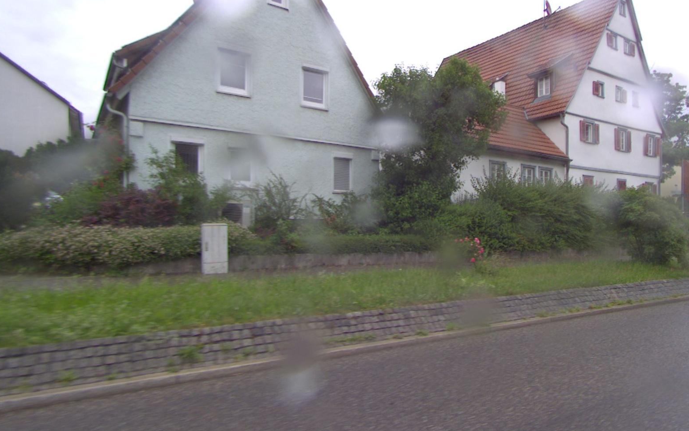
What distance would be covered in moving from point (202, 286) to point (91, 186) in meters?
5.50

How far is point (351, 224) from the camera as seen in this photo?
38.5ft

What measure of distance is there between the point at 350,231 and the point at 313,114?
12.2 ft

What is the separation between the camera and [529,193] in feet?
45.1

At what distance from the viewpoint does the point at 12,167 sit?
35.9 feet

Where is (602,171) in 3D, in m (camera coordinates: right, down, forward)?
(12.97, -2.13, 21.01)

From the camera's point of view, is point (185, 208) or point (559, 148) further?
point (559, 148)

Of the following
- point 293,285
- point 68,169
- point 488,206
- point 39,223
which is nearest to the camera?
point 293,285

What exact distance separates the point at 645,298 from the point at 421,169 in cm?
700

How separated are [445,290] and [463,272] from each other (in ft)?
4.83

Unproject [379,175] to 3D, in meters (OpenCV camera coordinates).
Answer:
(1.05, -1.14, 12.93)

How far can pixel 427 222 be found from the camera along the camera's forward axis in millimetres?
12024

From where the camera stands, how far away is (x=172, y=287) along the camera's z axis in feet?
19.3

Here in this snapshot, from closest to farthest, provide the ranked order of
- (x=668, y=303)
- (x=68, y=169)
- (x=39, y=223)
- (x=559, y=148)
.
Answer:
1. (x=668, y=303)
2. (x=39, y=223)
3. (x=68, y=169)
4. (x=559, y=148)

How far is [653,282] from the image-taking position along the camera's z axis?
8.46 m

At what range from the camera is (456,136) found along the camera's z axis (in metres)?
13.2

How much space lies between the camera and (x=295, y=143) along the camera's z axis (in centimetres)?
1254

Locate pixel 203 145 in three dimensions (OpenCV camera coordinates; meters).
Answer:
(-3.53, -1.70, 11.28)

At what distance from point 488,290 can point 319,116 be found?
7.92 metres

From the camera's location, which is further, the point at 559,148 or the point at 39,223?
the point at 559,148

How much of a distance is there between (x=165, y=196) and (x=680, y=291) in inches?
428

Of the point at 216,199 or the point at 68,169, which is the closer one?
the point at 216,199

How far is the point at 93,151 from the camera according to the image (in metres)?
11.9
